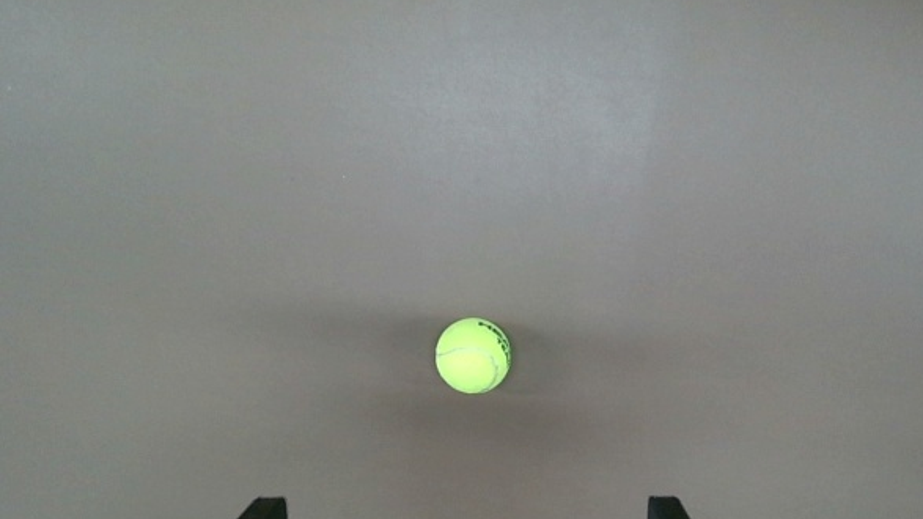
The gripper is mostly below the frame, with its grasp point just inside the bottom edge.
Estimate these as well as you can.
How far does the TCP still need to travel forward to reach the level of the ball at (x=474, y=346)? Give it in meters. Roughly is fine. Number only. 0.33
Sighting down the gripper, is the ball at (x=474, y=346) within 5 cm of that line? Yes.
